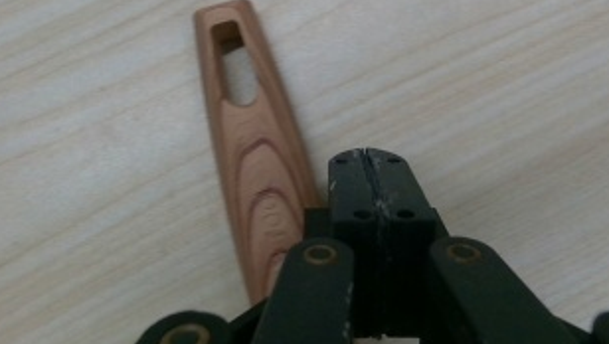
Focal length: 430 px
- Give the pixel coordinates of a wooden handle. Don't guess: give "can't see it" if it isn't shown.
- x=252, y=155
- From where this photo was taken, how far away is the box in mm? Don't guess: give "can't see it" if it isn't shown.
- can't see it
